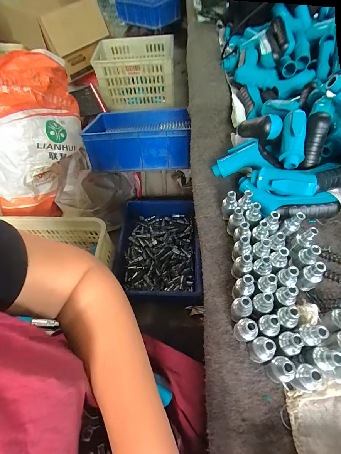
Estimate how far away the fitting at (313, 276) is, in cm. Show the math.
Opposite edges: (298, 288), (324, 263)
True size ≈ 4.3 cm
Apparent size = √((324 - 298)² + (288 - 263)²) = 36 px
Focal length ≈ 230 px
Depth = focal length · true size / apparent size = 230 · 4.3 / 36 = 27.5 cm
